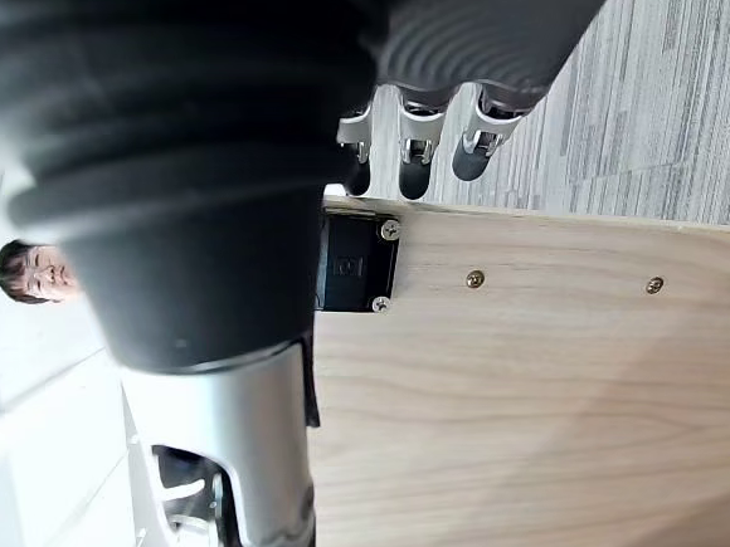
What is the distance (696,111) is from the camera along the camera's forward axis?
2.805ft

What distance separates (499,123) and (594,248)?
8.5 cm

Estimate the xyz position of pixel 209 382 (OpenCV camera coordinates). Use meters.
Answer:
(-0.031, 0.022, 0.075)

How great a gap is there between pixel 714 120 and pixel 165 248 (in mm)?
1126

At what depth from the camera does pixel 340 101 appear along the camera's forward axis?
6.2cm

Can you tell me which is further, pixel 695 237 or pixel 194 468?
pixel 695 237

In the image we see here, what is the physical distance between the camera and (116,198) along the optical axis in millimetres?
58

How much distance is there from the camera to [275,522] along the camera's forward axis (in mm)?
87

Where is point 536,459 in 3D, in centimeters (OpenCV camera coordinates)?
(10.7, 11.6, 23.5)

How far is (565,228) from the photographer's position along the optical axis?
0.660 ft

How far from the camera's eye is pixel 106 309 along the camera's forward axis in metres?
0.07

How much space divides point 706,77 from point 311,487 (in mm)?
1155

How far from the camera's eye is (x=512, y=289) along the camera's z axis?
0.661 feet

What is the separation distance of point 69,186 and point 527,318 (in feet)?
0.67

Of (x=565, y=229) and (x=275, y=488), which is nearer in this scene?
(x=275, y=488)

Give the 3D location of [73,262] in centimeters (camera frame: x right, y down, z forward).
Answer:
(-5.3, -0.2, 6.8)

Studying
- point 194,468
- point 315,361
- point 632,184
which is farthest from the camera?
point 632,184

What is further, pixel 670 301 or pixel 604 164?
pixel 604 164

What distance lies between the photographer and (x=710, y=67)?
0.83 metres

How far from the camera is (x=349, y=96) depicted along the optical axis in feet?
0.21

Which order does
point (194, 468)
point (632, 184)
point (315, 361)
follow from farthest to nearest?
point (632, 184)
point (315, 361)
point (194, 468)

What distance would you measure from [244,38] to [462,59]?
0.194 feet

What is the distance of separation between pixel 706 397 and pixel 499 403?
0.450 feet
